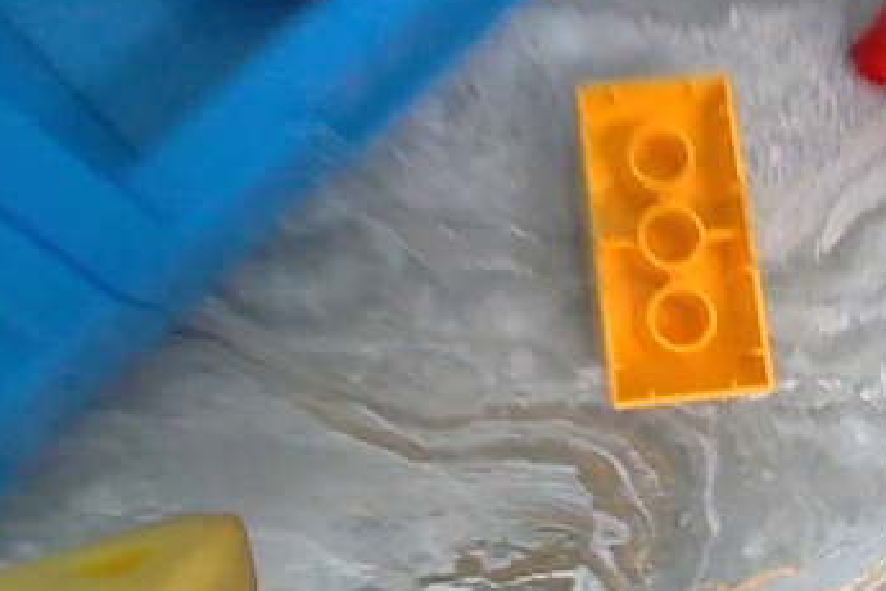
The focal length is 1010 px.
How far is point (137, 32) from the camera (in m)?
0.219
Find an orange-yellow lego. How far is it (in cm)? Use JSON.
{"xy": [674, 253], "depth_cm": 19.6}
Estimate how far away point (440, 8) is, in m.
0.178
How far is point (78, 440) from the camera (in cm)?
20.3
